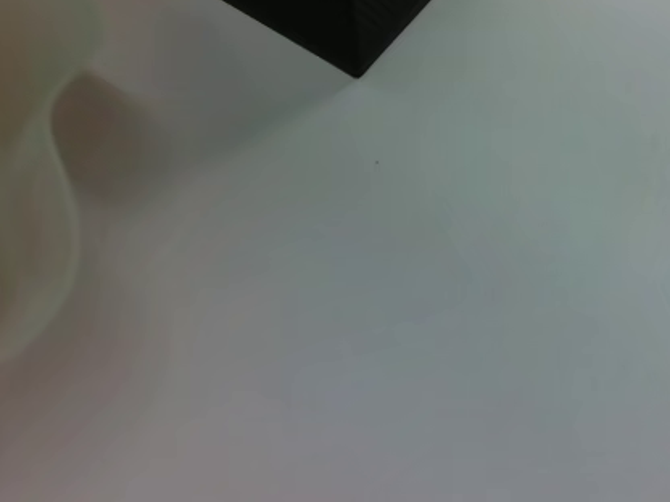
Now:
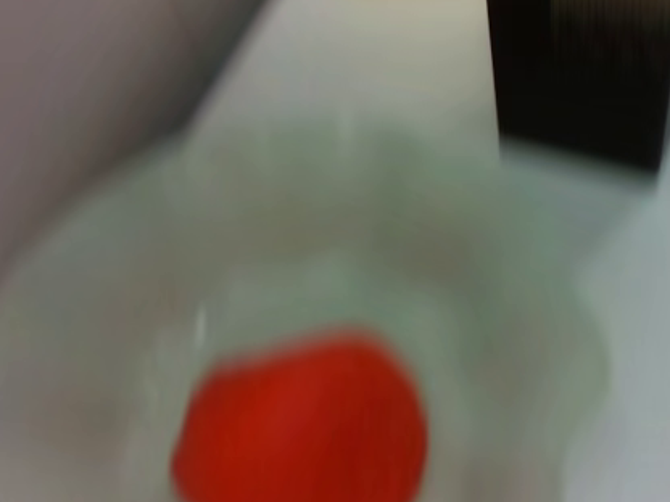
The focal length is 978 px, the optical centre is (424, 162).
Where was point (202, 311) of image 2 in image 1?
out of view
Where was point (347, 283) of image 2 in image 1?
out of view
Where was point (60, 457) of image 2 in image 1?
out of view
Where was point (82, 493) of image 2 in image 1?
out of view
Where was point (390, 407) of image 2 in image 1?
out of view
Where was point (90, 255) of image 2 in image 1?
out of view
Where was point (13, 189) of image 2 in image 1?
out of view
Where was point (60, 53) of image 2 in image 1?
out of view
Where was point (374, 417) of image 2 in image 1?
out of view
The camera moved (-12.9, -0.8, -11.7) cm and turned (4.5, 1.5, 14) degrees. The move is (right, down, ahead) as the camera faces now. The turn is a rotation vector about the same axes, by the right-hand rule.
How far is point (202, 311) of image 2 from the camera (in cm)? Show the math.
Same point in image 1: out of view, so can't triangulate
Depth ≈ 39.6 cm
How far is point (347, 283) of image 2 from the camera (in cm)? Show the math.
Same point in image 1: out of view, so can't triangulate
Depth ≈ 40.1 cm
